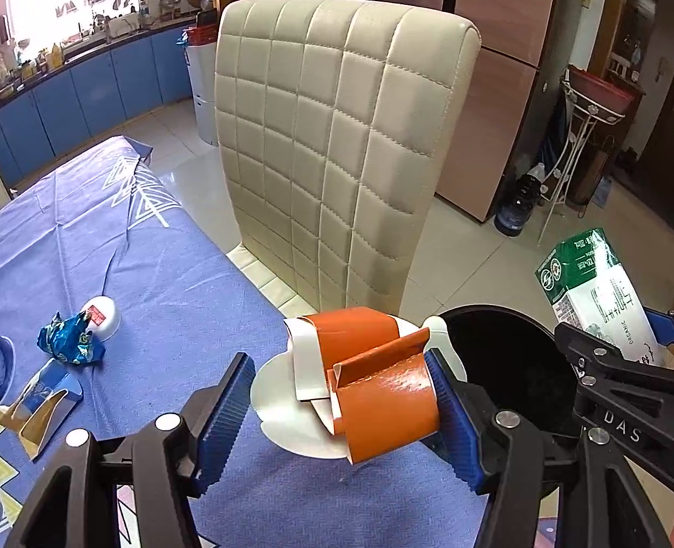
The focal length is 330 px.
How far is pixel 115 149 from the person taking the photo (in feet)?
1.398

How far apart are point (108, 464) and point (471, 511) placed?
201mm

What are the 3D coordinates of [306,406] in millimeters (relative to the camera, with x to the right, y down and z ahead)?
(-11, 45, 107)

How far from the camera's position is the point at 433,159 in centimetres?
27.1

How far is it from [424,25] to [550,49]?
3.837ft

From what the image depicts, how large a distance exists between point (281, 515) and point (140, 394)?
128mm

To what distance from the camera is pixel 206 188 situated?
5.406 feet

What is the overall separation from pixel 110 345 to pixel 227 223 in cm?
132.4

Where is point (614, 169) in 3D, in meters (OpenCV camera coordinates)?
(2.587, -0.967, 2.162)

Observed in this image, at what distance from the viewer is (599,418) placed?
0.304 feet

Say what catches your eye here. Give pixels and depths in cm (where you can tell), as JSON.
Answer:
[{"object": "white lid", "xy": [103, 317], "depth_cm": 22.0}, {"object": "torn gold-lined packet", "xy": [41, 406]}, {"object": "black trash bin", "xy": [505, 363], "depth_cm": 38.3}, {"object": "cream quilted chair", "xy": [338, 147], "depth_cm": 34.6}, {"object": "blue wrapper", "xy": [68, 342], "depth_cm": 17.9}]

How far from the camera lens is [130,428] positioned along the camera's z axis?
0.586 feet

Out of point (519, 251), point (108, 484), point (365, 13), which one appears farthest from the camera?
point (519, 251)

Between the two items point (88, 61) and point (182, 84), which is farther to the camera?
point (182, 84)

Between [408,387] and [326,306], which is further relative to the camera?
[326,306]

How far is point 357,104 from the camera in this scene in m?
0.297

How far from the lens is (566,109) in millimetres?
1259

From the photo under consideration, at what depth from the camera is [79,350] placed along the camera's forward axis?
18.5 cm
